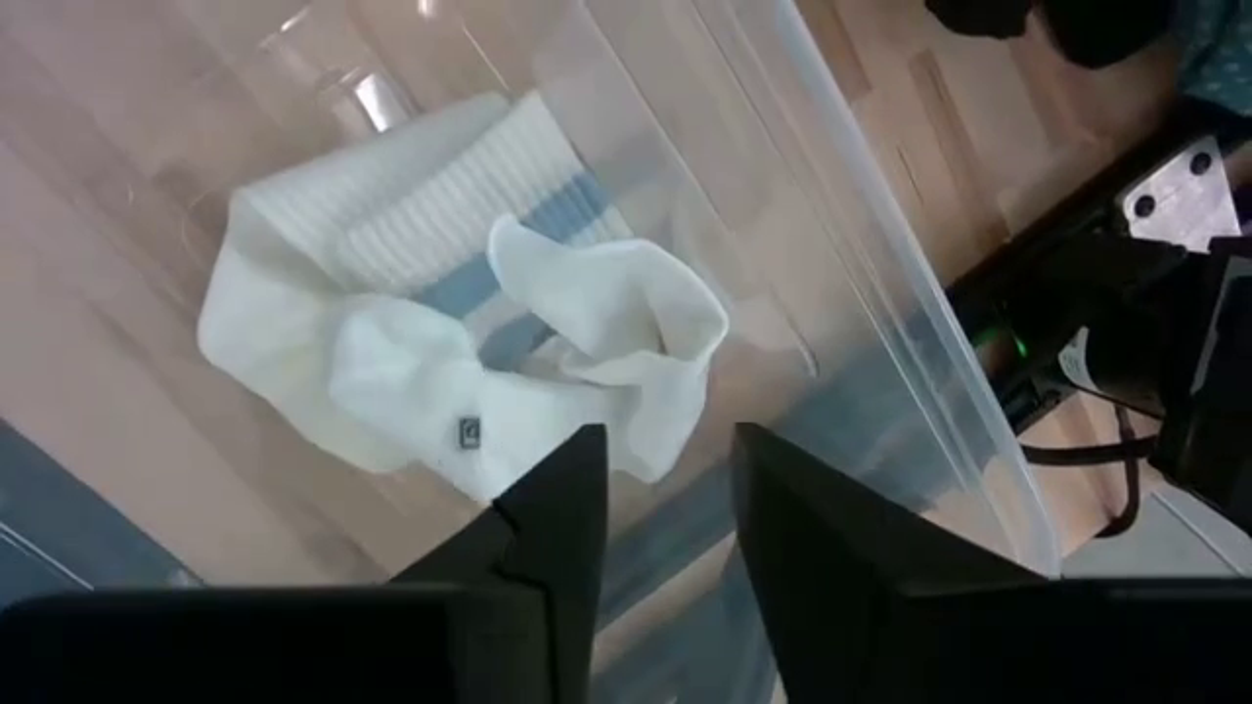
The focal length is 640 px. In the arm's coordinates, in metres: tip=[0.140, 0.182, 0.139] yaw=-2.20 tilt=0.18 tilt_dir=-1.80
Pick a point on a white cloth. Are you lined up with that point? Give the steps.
White cloth: at (349, 235)
Spot straight below the gripper: (603, 319)
Offset right in the picture ≈ -0.079 m
Offset up in the picture ≈ 0.028 m
Picture right, in the arm's axes = (cos(yaw), sin(yaw)) = (cos(-2.20), sin(-2.20)) = (-0.589, -0.808)
Picture up, in the arm's axes = (-sin(yaw), cos(yaw)) = (0.808, -0.589)
Move = offset right × picture right + offset up × picture up = -0.079 × (-0.589, -0.808) + 0.028 × (0.808, -0.589) = (0.069, 0.047) m
Target = tip + move = (0.140, 0.182) + (0.069, 0.047) = (0.209, 0.229) m
Length of the move = √(0.069² + 0.047²) = 0.083 m
Lined up (within 0.02 m)? 0.083 ≥ 0.02, so no
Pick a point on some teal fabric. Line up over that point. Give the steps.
Teal fabric: at (1209, 69)
Spot straight below the gripper: (603, 319)
Offset right in the picture ≈ 0.223 m
Offset up in the picture ≈ 0.082 m
Picture right, in the arm's axes = (cos(yaw), sin(yaw)) = (cos(-2.20), sin(-2.20)) = (-0.589, -0.808)
Picture up, in the arm's axes = (-sin(yaw), cos(yaw)) = (0.808, -0.589)
Move = offset right × picture right + offset up × picture up = 0.223 × (-0.589, -0.808) + 0.082 × (0.808, -0.589) = (-0.065, -0.228) m
Target = tip + move = (0.140, 0.182) + (-0.065, -0.228) = (0.075, -0.046) m
Length of the move = √((-0.065)² + (-0.228)²) = 0.237 m
Already lined up (within 0.02 m)? 0.237 ≥ 0.02, so no
